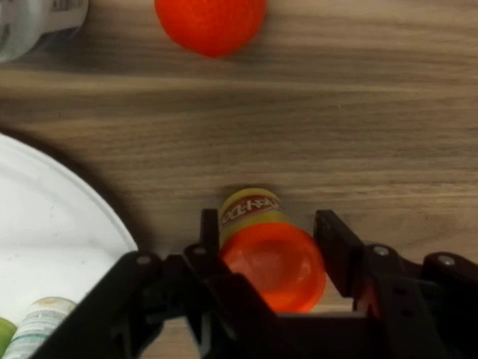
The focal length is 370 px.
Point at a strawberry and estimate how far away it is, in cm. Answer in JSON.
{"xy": [212, 25], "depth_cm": 13.2}
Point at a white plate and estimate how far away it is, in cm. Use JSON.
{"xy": [5, 209], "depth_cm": 21.6}
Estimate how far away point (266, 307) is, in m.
0.090
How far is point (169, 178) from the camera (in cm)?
21.1
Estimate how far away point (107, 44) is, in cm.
17.7
